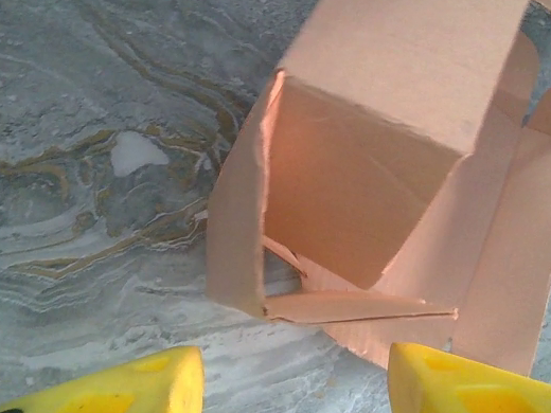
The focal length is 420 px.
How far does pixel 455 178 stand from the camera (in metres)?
0.230

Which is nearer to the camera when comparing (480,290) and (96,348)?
(96,348)

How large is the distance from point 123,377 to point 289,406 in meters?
0.116

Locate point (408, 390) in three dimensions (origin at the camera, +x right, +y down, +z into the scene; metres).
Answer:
(0.025, 0.035, 0.077)

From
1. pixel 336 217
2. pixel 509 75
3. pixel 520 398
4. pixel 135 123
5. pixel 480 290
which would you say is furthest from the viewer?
pixel 509 75

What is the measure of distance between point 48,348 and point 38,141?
7.6cm

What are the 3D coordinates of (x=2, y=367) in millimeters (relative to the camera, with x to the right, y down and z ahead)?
(-91, 54, 140)

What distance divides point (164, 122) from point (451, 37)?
0.405ft

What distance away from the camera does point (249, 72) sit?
0.641 feet

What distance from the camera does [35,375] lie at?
143mm

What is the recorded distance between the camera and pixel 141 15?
182mm

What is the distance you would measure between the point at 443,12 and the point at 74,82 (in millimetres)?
140

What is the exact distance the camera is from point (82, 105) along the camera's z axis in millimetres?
166

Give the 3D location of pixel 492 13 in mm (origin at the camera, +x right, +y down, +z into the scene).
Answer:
(46, -41, 87)

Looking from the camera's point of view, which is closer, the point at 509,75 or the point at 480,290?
the point at 480,290

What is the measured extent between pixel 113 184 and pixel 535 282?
0.234 metres

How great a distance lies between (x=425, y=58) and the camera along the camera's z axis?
83mm

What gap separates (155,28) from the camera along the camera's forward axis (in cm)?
18.3

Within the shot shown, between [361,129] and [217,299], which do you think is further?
[217,299]

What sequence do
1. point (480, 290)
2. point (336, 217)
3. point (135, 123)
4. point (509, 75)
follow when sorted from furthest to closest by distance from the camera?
point (509, 75) → point (480, 290) → point (135, 123) → point (336, 217)

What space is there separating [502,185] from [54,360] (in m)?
0.243

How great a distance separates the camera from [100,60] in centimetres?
17.2

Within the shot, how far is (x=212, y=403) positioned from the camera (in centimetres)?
16.2
